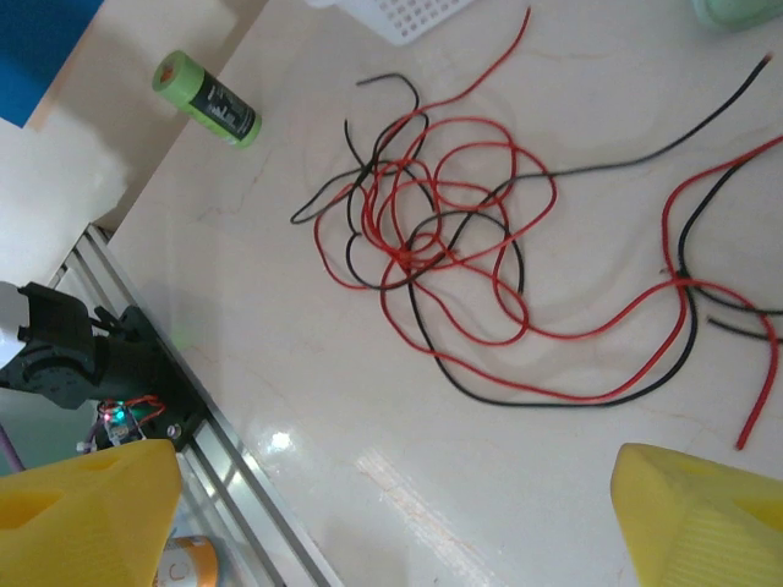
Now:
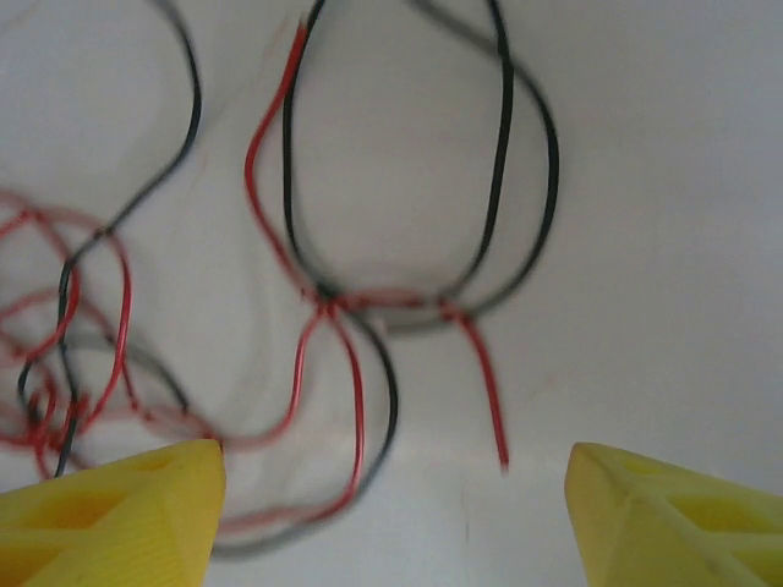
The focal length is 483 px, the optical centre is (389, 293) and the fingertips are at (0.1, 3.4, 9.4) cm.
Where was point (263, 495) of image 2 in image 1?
[527, 374]
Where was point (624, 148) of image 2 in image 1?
out of view
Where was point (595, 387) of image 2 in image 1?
out of view
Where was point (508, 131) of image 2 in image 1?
out of view
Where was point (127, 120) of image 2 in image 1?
[614, 130]
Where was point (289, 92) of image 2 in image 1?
[738, 164]
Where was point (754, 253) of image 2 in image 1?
out of view
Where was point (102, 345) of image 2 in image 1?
[492, 231]
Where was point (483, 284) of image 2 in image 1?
out of view
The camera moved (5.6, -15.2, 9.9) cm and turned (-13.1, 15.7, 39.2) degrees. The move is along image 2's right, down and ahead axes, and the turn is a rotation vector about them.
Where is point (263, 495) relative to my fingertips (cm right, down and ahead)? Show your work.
In image 1: (527, 374)
Lens distortion: small
Without the rotation = (527, 374) rotated by (13.1, -15.7, -39.2) degrees = (384, 211)
Shift in y = 211 - 495 = -284 px
Pixels from centre = 211 - 293 = -82 px
Depth = (focal length * move down - pixels from centre * move ahead) / shift = (483 * (-15.2) - (-82) * 9.9) / (-284) = (-7341.6 - (-811.8)) / (-284) = -6529.8 / (-284) = 23.0 cm
Right of the camera = (x - centre x) * depth / focal length = (263 - 389) * 23.0 / 483 = -6.0 cm
Down from the camera = (y - centre y) * depth / focal length = (495 - 293) * 23.0 / 483 = 9.6 cm
From the fingertips = (right, down, depth) - fingertips = (-6.0, 9.6, 23.0) - (0.1, 3.4, 9.4) = (-6.1, 6.2, 13.6) cm
Between the fingers? no
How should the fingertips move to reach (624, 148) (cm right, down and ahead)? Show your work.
In image 1: out of view, so can't triangulate
Depth by eye ≈ 15.4 cm
Right of the camera = (x - centre x) * depth / focal length = (624 - 389) * 15.4 / 483 = 7.5 cm
Down from the camera = (y - centre y) * depth / focal length = (148 - 293) * 15.4 / 483 = -4.6 cm
From the fingertips = (right, down, depth) - fingertips = (7.5, -4.6, 15.4) - (0.1, 3.4, 9.4) = (7.4, -8.0, 6.0) cm
Between the fingers? no
